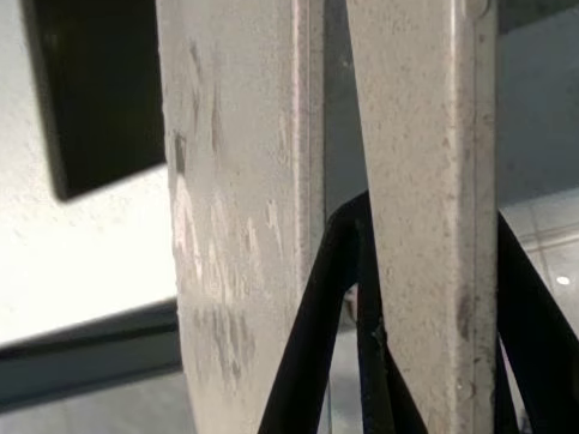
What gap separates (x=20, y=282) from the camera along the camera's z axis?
70.0 cm

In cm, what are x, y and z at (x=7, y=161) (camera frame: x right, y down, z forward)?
(-25.2, -5.0, 71.0)

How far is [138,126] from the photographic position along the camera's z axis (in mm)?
761

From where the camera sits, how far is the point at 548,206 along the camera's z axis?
440 millimetres

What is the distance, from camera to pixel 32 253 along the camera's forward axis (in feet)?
2.271

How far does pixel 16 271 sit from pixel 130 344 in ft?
0.933

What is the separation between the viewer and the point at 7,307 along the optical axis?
71.1cm

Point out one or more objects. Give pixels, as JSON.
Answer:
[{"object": "board", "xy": [240, 106]}]

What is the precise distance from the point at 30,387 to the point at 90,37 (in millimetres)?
378

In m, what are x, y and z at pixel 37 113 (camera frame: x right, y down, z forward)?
(-0.218, -0.090, 0.688)

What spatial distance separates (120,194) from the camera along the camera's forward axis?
2.087 ft

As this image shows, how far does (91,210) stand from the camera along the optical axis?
655 mm

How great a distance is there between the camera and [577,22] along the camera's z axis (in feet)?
1.420
